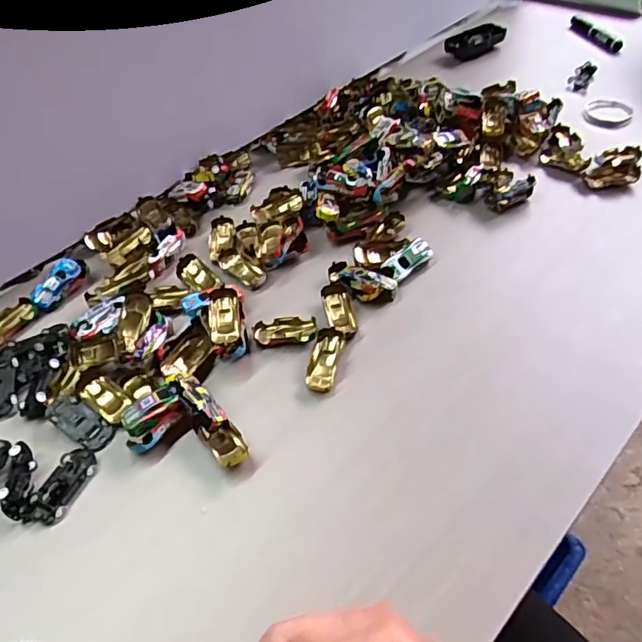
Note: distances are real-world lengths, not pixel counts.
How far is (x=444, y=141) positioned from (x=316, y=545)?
49.1 centimetres

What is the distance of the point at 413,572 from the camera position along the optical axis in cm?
40.1

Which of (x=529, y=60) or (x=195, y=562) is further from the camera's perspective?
(x=529, y=60)

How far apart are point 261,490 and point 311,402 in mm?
92

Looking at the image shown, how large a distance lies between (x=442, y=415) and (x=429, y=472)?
60 millimetres

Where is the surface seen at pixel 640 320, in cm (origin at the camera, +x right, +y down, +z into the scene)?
(30.9, 0.0, 52.8)

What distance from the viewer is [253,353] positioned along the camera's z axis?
54.3 cm

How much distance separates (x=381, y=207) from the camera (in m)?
0.65

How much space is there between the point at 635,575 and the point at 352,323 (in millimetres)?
897

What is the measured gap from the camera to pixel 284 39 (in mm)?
925

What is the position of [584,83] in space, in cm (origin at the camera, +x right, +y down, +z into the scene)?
(38.8, -34.9, 80.2)

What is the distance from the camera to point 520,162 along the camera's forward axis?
70.6 cm

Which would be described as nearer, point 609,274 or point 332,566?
point 332,566

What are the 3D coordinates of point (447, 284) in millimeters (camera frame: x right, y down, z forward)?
(137, -40, 593)

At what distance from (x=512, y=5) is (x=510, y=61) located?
9.09 inches

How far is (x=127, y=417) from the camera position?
470 millimetres

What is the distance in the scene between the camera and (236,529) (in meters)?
0.42

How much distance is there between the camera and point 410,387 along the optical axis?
1.702ft

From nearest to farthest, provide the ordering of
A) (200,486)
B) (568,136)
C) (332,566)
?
1. (332,566)
2. (200,486)
3. (568,136)

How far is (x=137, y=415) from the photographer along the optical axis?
1.540ft

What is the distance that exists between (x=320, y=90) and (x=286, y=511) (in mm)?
651

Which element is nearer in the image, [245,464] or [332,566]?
[332,566]

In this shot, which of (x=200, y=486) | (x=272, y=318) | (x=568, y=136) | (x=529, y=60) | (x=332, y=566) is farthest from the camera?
(x=529, y=60)
